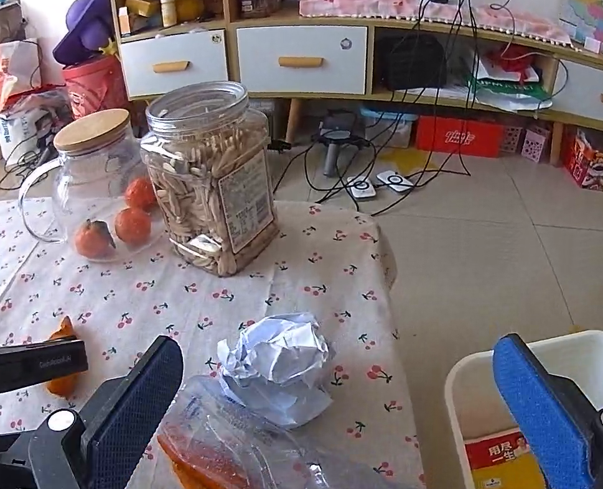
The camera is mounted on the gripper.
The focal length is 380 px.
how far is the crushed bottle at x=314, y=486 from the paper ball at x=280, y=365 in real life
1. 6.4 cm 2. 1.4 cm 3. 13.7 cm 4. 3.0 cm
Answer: 1
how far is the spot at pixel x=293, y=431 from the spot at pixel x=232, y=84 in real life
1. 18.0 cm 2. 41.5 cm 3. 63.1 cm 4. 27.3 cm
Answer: 4
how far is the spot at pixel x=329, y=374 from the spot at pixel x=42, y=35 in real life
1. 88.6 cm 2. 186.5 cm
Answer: 2
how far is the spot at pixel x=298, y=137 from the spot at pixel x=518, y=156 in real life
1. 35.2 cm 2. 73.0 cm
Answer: 2
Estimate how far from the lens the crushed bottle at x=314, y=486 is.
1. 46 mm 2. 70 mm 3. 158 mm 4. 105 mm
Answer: 3
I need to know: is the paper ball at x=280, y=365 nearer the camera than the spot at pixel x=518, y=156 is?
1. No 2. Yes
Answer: 2
